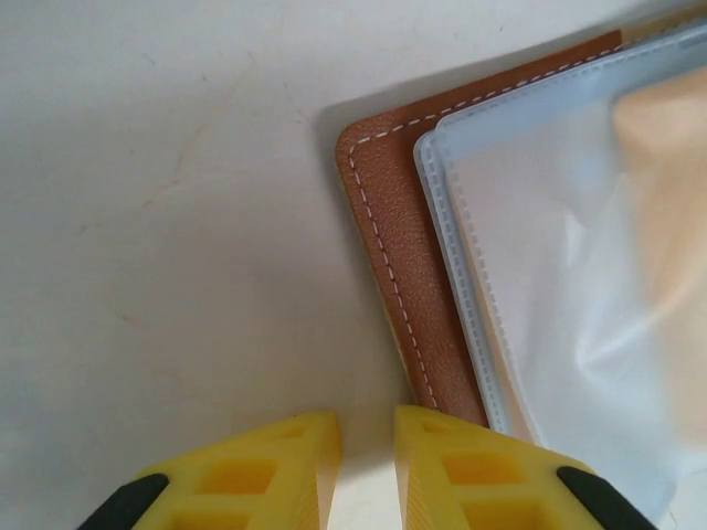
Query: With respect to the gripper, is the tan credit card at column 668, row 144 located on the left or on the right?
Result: right
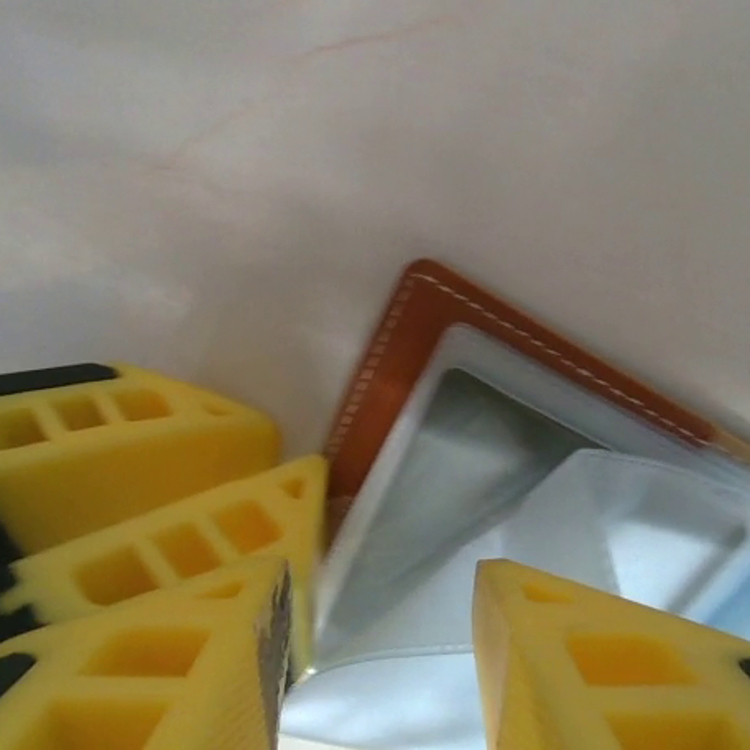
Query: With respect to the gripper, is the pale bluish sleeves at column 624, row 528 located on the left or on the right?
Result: right
